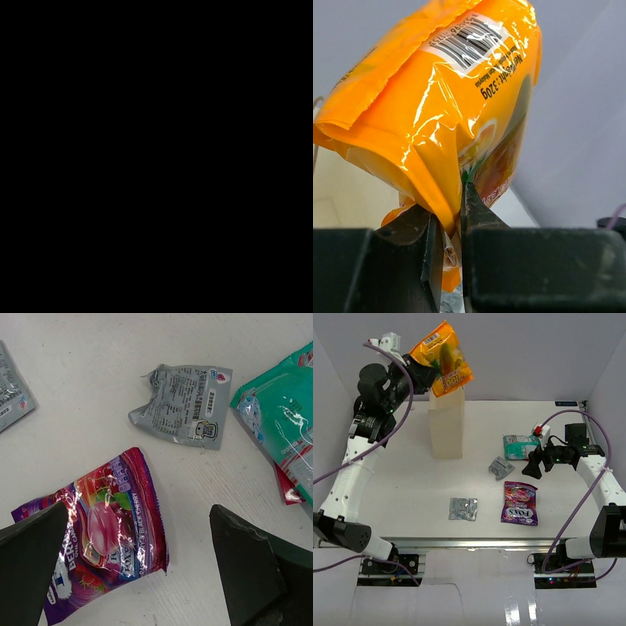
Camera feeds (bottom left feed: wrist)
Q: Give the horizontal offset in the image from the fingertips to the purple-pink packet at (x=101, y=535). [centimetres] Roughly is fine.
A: Left by 4 cm.
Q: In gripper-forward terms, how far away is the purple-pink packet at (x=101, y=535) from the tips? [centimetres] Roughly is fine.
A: 4 cm.
